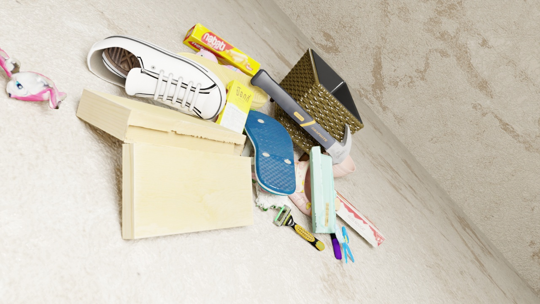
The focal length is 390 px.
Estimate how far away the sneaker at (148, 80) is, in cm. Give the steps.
Opposite edges: (90, 49), (225, 102)
Real size parallel to the image plane ≈ 24.9 cm
Size in pixels = √((225 − 90)² + (102 − 49)²) = 145 px
Distance = focal length × real size / size in pixels = 390 × 24.9 / 145 = 67.0 cm
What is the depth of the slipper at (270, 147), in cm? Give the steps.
Opposite edges: (262, 112), (281, 195)
Real size parallel to the image plane ≈ 18.5 cm
Size in pixels = √((281 − 262)² + (195 − 112)²) = 85 px
Distance = focal length × real size / size in pixels = 390 × 18.5 / 85 = 84.9 cm
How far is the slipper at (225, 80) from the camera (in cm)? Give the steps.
Opposite edges: (188, 52), (261, 107)
Real size parallel to the image plane ≈ 21.1 cm
Size in pixels = √((261 − 188)² + (107 − 52)²) = 91 px
Distance = focal length × real size / size in pixels = 390 × 21.1 / 91 = 90.4 cm
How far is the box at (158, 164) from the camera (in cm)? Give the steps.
Opposite edges: (82, 91), (252, 222)
Real size parallel to the image plane ≈ 33.6 cm
Size in pixels = √((252 − 82)² + (222 − 91)²) = 215 px
Distance = focal length × real size / size in pixels = 390 × 33.6 / 215 = 60.9 cm
